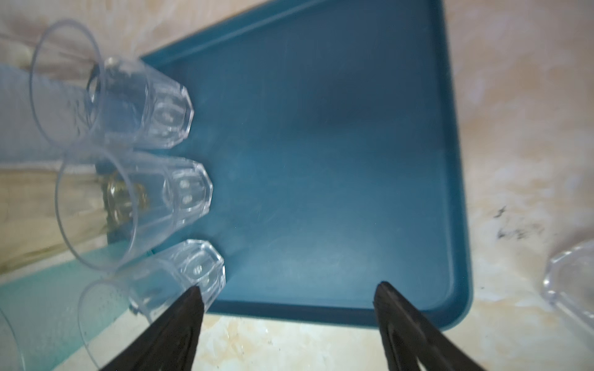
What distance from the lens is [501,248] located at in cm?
15.6

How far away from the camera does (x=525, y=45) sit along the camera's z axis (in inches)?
5.69

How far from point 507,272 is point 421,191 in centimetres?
8.2

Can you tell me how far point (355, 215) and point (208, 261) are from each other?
0.505ft

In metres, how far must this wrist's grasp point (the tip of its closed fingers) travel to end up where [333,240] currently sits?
0.10

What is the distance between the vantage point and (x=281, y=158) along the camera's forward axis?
201 millimetres

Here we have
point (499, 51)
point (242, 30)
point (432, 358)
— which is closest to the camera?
point (432, 358)

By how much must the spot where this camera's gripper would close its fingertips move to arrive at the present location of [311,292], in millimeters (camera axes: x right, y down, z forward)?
(21, 53, 108)

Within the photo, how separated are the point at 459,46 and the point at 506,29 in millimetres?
28

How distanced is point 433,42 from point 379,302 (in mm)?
177

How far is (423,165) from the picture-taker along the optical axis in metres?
0.17

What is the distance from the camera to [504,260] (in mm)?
156

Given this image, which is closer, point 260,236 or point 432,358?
point 432,358

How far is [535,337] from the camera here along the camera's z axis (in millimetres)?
154

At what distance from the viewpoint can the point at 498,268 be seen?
158 mm

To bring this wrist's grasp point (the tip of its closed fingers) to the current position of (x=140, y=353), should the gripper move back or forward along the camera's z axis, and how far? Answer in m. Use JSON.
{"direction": "back", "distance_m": 0.034}

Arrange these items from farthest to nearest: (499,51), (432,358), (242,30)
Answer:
1. (242,30)
2. (499,51)
3. (432,358)

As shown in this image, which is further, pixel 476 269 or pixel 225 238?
pixel 225 238

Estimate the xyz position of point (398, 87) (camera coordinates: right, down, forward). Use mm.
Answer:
(88, -69, 168)

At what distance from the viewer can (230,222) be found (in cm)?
22.4

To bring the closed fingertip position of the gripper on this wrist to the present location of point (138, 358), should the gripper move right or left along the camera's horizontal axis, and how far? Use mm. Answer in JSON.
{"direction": "left", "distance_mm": 44}

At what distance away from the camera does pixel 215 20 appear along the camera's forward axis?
0.711 feet

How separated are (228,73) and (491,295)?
0.29 metres

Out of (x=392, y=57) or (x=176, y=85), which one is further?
(x=176, y=85)

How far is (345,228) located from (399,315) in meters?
0.11

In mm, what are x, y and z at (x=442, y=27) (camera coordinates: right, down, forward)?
(116, -106, 156)

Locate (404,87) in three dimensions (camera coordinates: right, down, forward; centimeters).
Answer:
(9.2, -6.8, 16.6)
